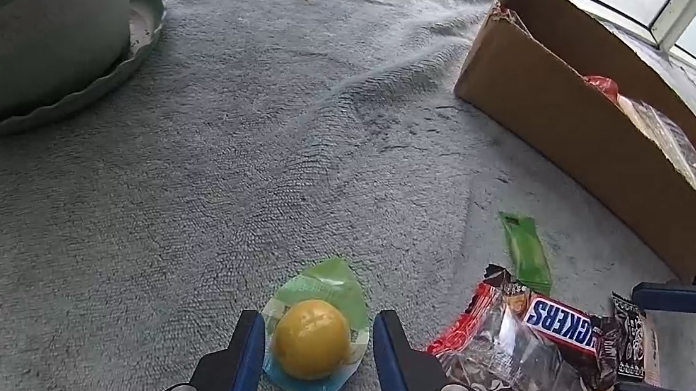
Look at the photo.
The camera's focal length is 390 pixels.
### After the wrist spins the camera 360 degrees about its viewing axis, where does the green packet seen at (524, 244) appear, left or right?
right

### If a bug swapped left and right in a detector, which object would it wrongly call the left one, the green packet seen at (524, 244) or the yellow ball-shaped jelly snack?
the green packet

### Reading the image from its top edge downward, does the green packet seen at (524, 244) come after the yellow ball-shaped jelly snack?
no

